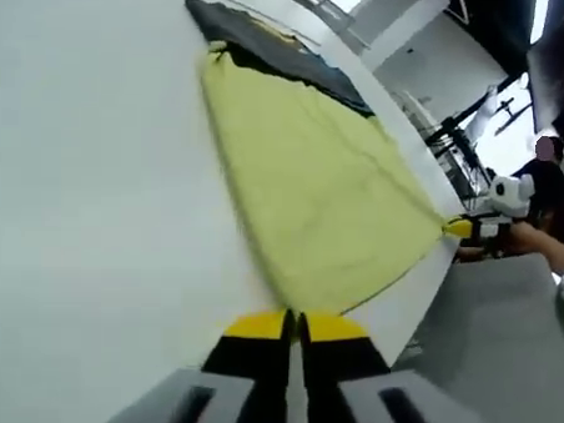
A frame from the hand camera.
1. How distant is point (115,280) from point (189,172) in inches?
2.9
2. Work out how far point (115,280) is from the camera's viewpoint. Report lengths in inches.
3.5
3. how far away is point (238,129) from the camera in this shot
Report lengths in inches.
7.2
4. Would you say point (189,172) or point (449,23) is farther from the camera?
point (449,23)
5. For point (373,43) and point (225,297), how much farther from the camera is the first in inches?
136.4
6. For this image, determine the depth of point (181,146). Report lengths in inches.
5.7
